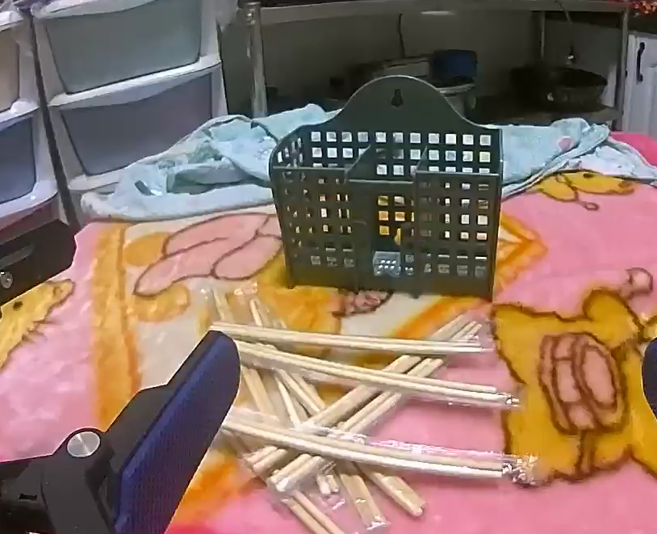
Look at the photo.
pixel of the crumpled light blue cloth	221,155
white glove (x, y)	White glove not visible
the dark green perforated utensil holder at 387,208 depth estimate	14.5 inches
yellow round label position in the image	No yellow round label visible
dist the spot at 331,294 to the spot at 449,368	5.0 inches
depth to the spot at 286,76	48.4 inches
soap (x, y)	Can't see any soap
